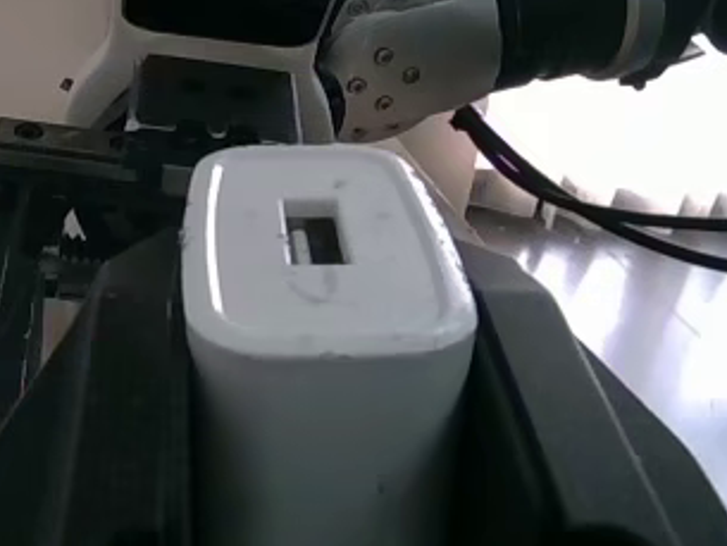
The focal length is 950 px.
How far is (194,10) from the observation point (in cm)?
18.1

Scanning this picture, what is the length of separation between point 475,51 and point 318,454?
0.24 metres

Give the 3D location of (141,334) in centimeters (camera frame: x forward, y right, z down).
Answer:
(7.3, -1.7, 0.5)

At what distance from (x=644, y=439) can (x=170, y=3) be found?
0.451 feet

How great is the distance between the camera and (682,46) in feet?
1.02

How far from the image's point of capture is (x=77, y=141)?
0.19m

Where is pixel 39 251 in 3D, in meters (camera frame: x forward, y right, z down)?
(0.180, -0.064, -0.004)

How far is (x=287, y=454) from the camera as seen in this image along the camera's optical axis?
0.07 metres

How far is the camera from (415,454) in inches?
2.90

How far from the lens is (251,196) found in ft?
0.28

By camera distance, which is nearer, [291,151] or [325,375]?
[325,375]

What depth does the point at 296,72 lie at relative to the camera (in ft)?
0.68

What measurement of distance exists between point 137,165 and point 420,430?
127 millimetres

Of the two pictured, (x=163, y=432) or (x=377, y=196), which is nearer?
(x=163, y=432)

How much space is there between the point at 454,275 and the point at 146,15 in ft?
0.42

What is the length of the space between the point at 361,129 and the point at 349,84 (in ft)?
0.07

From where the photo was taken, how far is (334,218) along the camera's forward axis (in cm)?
8.5

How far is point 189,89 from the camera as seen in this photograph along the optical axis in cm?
19.4

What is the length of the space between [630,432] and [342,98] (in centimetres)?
22.5

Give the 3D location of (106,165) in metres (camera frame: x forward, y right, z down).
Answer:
(0.185, -0.052, -0.022)
